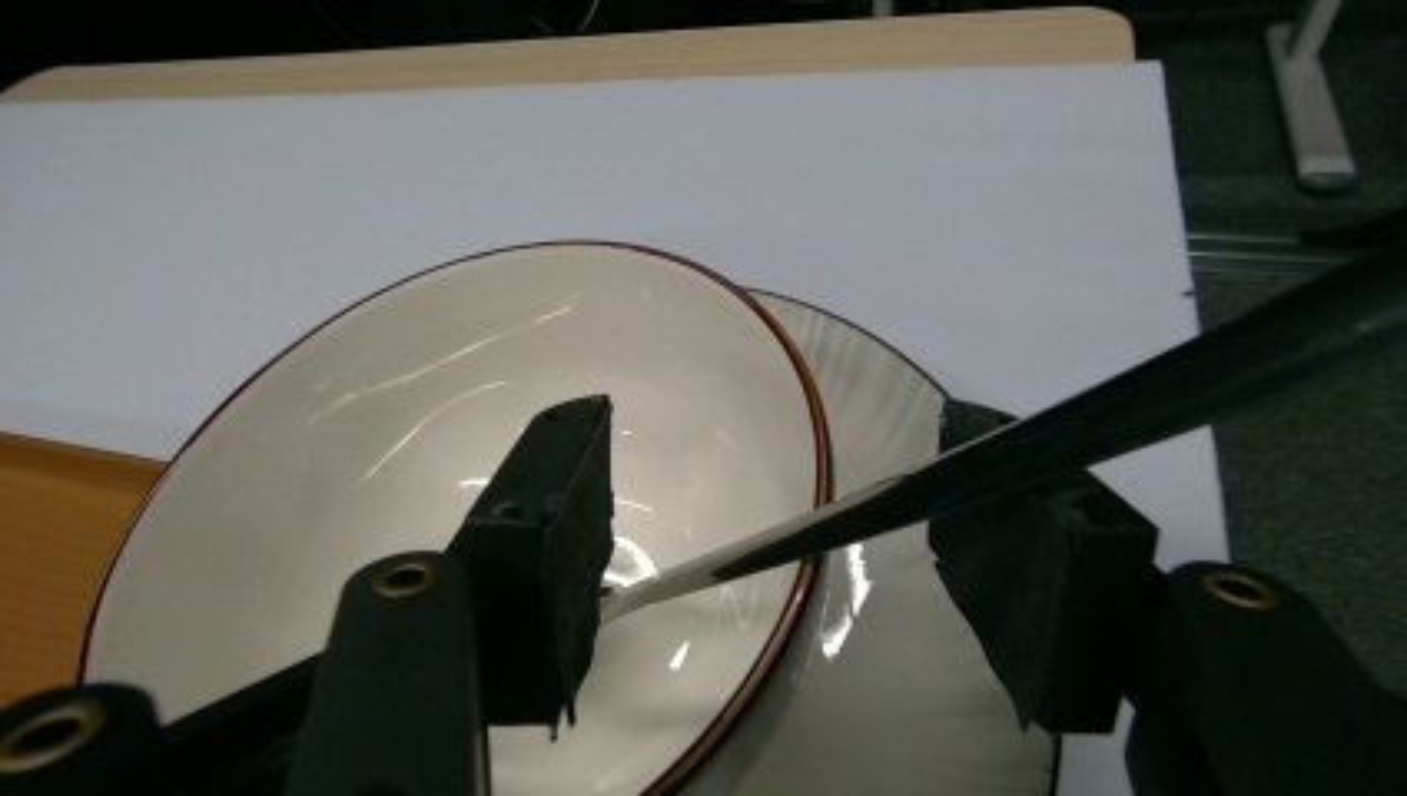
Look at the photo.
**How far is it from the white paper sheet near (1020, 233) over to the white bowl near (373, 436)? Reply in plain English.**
The Euclidean distance from the white paper sheet near (1020, 233) to the white bowl near (373, 436) measures 7.5 inches.

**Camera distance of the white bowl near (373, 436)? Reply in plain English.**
The image puts the white bowl near (373, 436) at a depth of 5.8 inches.

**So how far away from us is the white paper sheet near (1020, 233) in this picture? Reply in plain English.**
The depth of the white paper sheet near (1020, 233) is 8.7 inches.

